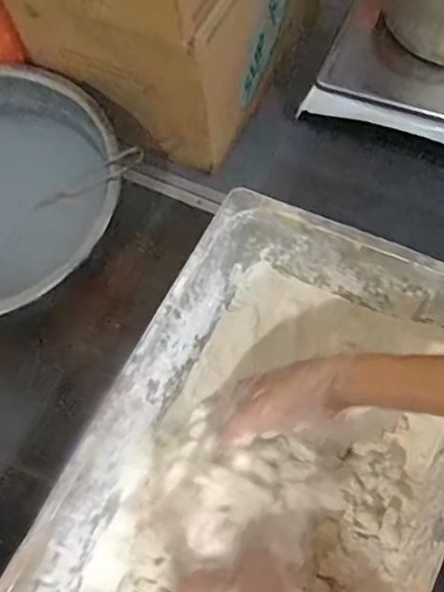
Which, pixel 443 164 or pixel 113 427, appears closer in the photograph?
pixel 113 427

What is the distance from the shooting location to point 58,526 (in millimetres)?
569

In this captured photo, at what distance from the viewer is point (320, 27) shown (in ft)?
2.79

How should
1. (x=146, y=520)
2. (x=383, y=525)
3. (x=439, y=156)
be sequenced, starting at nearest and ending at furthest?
(x=383, y=525) → (x=146, y=520) → (x=439, y=156)

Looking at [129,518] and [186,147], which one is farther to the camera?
[186,147]

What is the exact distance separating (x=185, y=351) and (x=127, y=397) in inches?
4.58

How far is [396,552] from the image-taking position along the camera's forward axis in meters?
0.56

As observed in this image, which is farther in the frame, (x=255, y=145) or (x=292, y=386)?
(x=255, y=145)

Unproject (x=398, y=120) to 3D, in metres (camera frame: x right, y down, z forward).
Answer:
(0.220, -0.214, 0.767)

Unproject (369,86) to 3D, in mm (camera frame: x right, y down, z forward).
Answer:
(178, -248, 747)

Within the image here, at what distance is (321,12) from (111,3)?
0.31 metres

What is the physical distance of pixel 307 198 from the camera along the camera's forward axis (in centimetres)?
91.7

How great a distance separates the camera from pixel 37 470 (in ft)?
2.45

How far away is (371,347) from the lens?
70.1 centimetres

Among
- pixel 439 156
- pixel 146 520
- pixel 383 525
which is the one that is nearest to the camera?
pixel 383 525

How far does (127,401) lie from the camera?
589mm

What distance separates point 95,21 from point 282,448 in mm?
496

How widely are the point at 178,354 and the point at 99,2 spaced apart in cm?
37.9

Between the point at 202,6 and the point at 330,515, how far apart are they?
0.62 m

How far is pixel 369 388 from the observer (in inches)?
19.49

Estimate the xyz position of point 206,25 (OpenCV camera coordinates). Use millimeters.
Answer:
(-17, -337, 805)

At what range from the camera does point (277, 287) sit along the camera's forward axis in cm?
71.8

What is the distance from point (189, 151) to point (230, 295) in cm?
26.0
